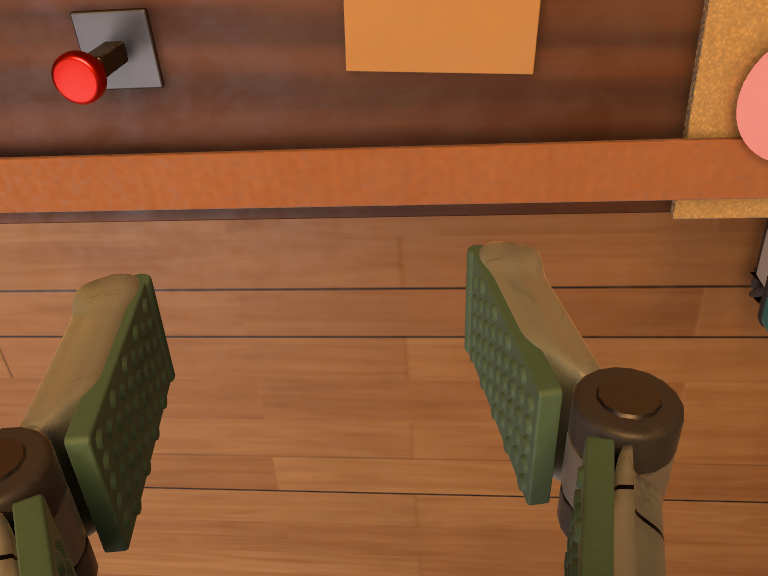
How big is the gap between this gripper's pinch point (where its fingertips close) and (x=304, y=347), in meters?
1.590

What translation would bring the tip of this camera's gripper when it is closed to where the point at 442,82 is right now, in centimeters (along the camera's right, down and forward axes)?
(5.7, -16.7, 42.3)

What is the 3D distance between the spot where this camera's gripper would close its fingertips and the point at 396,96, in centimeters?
46.1

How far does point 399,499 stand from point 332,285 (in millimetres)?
692

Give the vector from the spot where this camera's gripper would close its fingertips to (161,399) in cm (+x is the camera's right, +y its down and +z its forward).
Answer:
(-3.0, 1.0, 0.2)

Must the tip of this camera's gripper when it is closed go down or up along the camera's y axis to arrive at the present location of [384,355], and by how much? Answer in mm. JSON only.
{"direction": "down", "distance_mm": 146}

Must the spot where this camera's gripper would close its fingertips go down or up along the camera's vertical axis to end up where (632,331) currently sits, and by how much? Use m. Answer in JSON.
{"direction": "down", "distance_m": 0.085}

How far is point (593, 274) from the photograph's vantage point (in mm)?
1536

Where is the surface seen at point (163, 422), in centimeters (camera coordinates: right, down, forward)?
(-56.6, 34.5, 188.7)

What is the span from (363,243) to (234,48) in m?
0.992

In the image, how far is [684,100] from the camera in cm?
55.0

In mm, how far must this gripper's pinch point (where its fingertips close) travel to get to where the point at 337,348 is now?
1577

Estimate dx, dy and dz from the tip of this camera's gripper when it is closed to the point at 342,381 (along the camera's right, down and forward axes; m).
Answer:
(-0.087, 0.213, 1.622)

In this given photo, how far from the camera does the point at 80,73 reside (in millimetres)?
498

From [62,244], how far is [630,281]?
1.227m

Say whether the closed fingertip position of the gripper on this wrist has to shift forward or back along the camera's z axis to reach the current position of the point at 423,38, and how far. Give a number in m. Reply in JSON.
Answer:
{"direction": "forward", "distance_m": 0.401}

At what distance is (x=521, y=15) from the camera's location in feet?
1.713

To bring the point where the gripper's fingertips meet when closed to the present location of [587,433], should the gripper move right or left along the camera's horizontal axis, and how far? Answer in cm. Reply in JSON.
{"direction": "right", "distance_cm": 4.0}

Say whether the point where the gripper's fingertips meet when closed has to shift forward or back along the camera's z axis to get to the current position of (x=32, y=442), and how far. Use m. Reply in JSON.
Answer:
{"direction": "back", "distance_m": 0.037}

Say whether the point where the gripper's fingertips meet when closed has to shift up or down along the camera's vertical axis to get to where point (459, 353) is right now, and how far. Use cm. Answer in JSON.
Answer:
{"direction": "down", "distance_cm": 13.9}
